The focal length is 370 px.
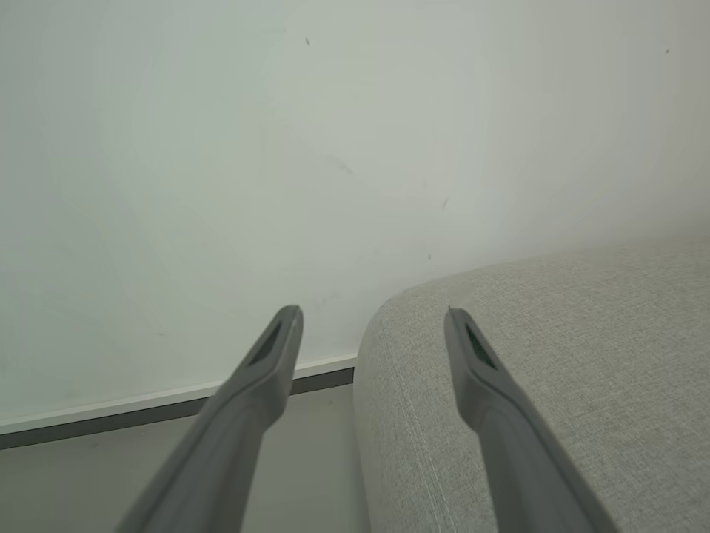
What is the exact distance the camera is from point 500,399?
0.239 ft

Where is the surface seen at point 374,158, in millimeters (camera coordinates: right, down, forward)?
(29, -161, 556)

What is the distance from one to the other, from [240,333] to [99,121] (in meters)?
0.37

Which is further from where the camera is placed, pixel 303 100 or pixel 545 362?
pixel 303 100

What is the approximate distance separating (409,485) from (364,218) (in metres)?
0.43

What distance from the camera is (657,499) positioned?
150 millimetres

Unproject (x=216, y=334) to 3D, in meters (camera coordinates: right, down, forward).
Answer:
(-0.244, 0.121, 0.651)

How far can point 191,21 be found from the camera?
466mm

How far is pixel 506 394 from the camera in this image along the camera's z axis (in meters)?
0.07

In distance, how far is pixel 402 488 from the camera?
0.23 metres

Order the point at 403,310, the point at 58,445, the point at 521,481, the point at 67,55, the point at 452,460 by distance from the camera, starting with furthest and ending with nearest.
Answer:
the point at 58,445 > the point at 67,55 > the point at 403,310 > the point at 452,460 > the point at 521,481

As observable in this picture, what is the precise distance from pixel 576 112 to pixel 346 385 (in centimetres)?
62.6

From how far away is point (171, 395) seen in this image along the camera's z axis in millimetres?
680

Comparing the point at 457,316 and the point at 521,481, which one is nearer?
the point at 521,481

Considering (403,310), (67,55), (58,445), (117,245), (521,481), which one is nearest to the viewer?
(521,481)

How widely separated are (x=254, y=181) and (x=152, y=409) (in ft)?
1.60

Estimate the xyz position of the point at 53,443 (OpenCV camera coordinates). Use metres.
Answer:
(-0.577, 0.338, 0.687)

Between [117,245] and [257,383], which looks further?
[117,245]

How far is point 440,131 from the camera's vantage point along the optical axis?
0.55 metres

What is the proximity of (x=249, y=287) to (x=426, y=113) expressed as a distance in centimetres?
38.9

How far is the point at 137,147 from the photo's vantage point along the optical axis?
20.32 inches

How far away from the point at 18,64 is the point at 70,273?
28.0 centimetres

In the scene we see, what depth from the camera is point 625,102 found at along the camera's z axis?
0.55 m
